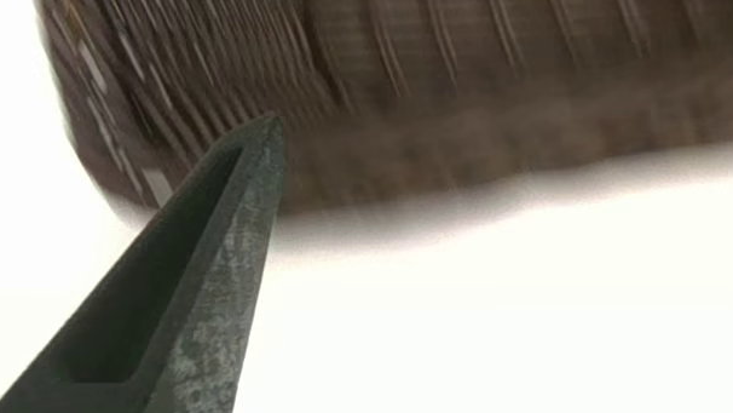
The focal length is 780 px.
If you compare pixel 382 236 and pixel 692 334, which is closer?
pixel 692 334

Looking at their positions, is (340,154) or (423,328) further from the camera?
(423,328)

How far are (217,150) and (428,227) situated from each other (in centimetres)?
17.0

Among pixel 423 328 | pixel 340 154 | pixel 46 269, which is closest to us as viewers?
pixel 340 154

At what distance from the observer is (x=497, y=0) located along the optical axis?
0.862ft

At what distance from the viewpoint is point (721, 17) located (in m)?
0.24

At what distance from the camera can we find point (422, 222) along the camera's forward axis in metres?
0.28

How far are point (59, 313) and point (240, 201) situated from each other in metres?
0.24

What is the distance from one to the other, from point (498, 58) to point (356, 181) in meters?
0.10

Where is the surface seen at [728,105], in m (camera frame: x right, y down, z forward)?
(0.077, -0.021, 0.156)

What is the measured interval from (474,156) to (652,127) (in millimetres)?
39

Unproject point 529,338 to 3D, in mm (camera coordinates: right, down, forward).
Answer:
(57, 46, 267)

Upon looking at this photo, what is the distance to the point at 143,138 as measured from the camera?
203 millimetres

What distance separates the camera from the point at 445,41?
10.54 inches

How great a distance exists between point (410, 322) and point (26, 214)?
159mm

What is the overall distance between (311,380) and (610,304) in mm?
110

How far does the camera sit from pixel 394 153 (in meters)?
0.18

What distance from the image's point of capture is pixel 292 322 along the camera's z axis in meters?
0.29

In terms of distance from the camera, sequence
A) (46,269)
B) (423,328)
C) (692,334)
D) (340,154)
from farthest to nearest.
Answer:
(46,269) > (423,328) > (692,334) > (340,154)

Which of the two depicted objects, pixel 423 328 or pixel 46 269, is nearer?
pixel 423 328

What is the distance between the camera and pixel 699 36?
24.1cm

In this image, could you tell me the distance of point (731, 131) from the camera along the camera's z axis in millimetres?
158

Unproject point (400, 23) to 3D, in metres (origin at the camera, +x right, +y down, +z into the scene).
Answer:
(0.013, -0.064, 0.272)
